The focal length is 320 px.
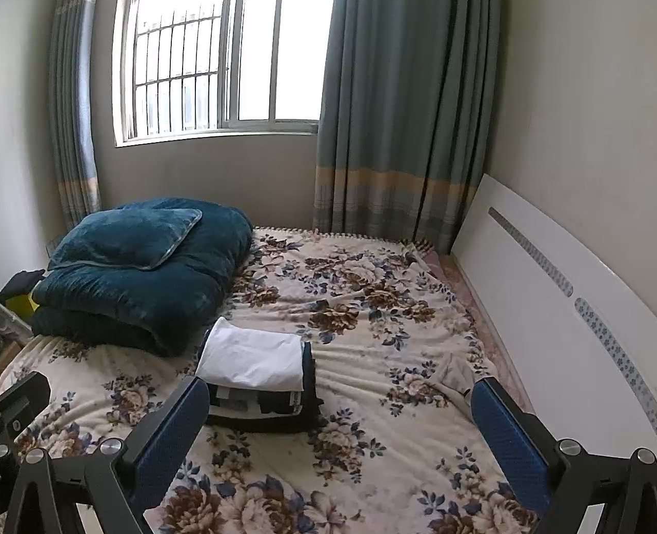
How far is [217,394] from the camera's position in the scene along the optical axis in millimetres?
637

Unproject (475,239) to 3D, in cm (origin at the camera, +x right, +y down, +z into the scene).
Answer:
(72.5, -14.2, 143.9)

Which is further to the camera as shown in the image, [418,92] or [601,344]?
[418,92]

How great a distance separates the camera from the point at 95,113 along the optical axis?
1485 mm

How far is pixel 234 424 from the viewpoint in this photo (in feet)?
2.237

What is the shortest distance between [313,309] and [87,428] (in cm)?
83.8

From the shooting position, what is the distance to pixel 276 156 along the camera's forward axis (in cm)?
165.6

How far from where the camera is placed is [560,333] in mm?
750

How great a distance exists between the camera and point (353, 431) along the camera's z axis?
2.331 feet

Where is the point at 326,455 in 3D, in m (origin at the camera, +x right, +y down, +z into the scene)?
(-0.008, 0.443, 0.651)

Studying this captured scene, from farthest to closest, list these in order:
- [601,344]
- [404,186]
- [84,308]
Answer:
[404,186] → [84,308] → [601,344]

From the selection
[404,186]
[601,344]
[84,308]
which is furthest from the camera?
[404,186]

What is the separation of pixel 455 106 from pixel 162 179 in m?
1.738

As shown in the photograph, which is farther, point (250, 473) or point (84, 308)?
point (84, 308)

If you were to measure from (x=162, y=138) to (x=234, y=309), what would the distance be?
1359 millimetres

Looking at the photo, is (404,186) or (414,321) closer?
(414,321)

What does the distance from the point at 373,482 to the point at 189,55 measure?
228.5cm

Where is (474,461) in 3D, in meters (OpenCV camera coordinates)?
(0.365, 0.484, 0.620)

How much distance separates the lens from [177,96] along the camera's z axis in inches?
65.59

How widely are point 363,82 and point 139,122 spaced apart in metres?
1.524

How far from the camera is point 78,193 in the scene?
157.2cm

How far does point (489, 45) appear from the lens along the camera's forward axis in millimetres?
1155

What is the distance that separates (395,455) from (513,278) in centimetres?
80.7
